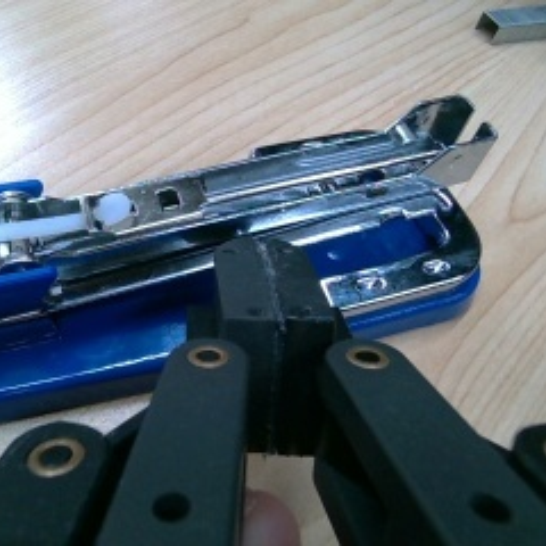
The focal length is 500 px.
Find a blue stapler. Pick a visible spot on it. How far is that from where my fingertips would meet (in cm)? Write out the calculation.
Where the fingertips would meet: at (249, 306), depth ≈ 11.4 cm
Blue stapler: at (48, 283), depth ≈ 9.2 cm
Ahead = object depth - fingertip depth = 9.2 - 11.4 = -2.2 cm
Right of the fingertips ≈ -3.9 cm
Down from the fingertips ≈ -0.6 cm
Distance = √(ahead² + right² + down²) = √((-2.2)² + (-3.9)² + (-0.6)²) = 4.5 cm
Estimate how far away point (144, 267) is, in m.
0.105
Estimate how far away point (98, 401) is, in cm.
11.0
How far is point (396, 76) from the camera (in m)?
0.187
